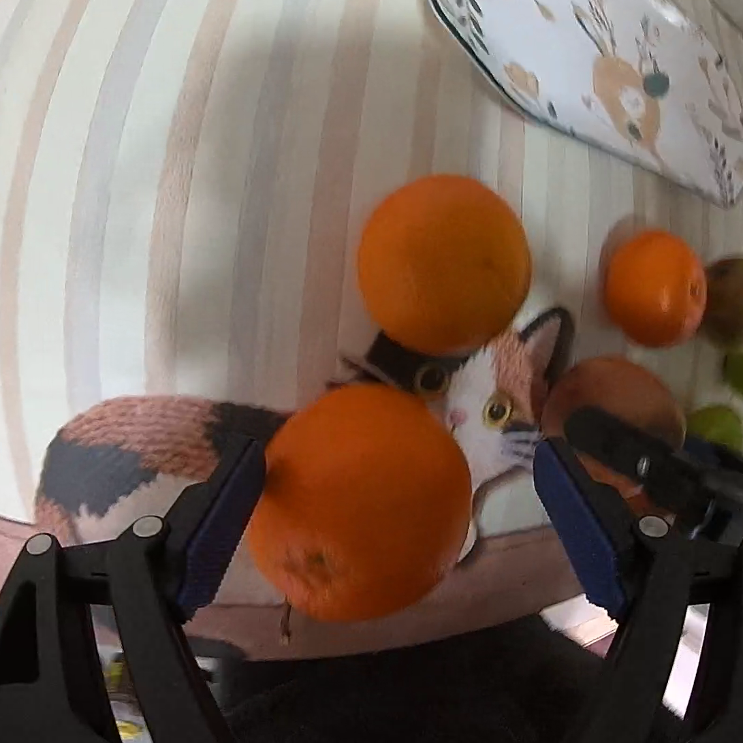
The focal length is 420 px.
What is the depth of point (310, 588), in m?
0.110
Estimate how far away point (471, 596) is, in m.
0.199
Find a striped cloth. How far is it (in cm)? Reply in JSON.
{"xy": [142, 102], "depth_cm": 12.8}
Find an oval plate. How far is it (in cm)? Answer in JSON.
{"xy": [585, 47], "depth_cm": 18.0}
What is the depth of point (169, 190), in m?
0.137
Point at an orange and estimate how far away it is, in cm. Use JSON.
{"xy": [445, 253], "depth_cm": 12.9}
